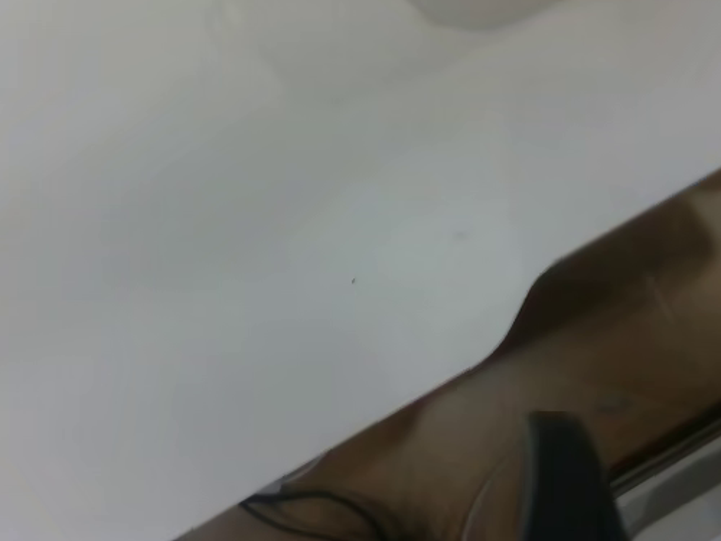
> What's the depth to the point at (375,370)? (Unit: mm) No need to be exact.
The estimated depth of the point at (375,370) from the camera is 385 mm.
> What distance separates the point at (214,465) from the camera? (Unit: mm) No need to be exact.
Seen from the camera, the point at (214,465) lies at a depth of 378 mm.
> Give me the range from the camera to the point at (101,244). (Unit: mm) No need to be exact.
The point at (101,244) has a depth from the camera of 400 mm.
> Estimate the distance that separates the point at (375,370) and the point at (214,465). (Unit: mm) No need to be exact.
As the crow flies, the point at (375,370) to the point at (214,465) is 79 mm.
> Please give distance of the point at (685,22) from the point at (612,119). (Unit: mm) No need to be exact.
distance from the point at (685,22) to the point at (612,119) is roughly 60 mm
> Give me the range from the camera to the point at (612,119). (Unit: mm) No need to be exact.
The range from the camera to the point at (612,119) is 407 mm.
